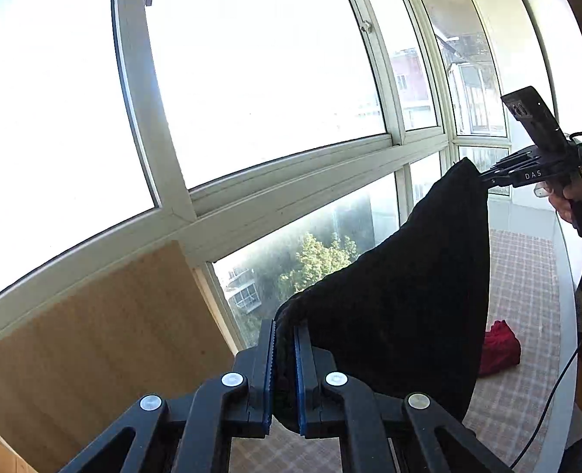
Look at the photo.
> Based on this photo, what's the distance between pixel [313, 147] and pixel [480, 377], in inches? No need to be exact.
approximately 28 in
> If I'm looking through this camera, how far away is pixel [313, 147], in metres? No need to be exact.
approximately 0.72 m
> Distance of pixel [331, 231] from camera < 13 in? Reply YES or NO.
NO
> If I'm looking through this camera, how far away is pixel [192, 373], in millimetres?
approximately 445 mm
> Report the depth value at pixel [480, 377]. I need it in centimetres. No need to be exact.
approximately 41 cm
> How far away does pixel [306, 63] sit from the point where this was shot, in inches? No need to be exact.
approximately 26 in
